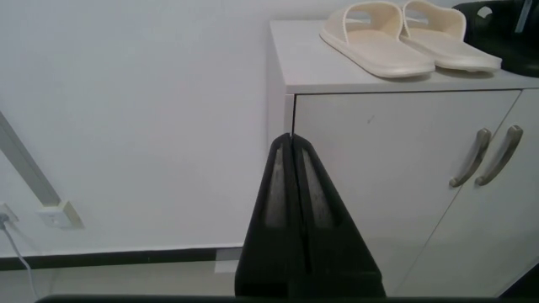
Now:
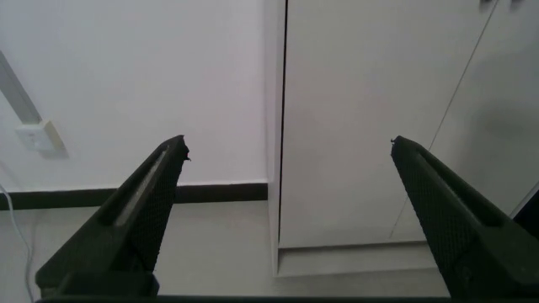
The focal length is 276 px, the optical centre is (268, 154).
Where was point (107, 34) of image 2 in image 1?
[123, 139]
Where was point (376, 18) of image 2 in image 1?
[366, 204]
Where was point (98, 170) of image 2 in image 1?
[111, 237]
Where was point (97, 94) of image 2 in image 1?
[112, 183]
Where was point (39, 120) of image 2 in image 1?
[58, 202]
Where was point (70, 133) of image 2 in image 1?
[86, 211]
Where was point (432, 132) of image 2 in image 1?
[410, 259]
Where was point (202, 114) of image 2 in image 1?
[209, 196]
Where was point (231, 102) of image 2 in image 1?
[235, 188]
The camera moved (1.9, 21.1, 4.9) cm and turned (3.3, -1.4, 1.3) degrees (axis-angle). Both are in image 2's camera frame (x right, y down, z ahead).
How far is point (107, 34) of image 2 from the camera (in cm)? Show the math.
Match in image 1: (123, 139)
Lens distortion: small
Without the rotation = (123, 139) rotated by (-3.3, 1.4, -1.3) degrees = (132, 158)
Parallax in y = 158 - 34 = 124 px
Pixels from centre = 158 - 154 = 4 px
Depth = (focal length * move down - pixels from centre * move ahead) / parallax = (276 * 21.1 - 4 * 4.9) / 124 = (5823.6 - 19.6) / 124 = 5804 / 124 = 46.8 cm
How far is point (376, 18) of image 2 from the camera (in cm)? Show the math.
Match in image 1: (366, 204)
Lens distortion: small
Without the rotation = (366, 204) rotated by (-3.3, 1.4, -1.3) degrees = (376, 219)
Parallax in y = 219 - 18 = 201 px
Pixels from centre = 219 - 154 = 65 px
Depth = (focal length * move down - pixels from centre * move ahead) / parallax = (276 * 21.1 - 65 * 4.9) / 201 = (5823.6 - 318.5) / 201 = 5505.1 / 201 = 27.4 cm
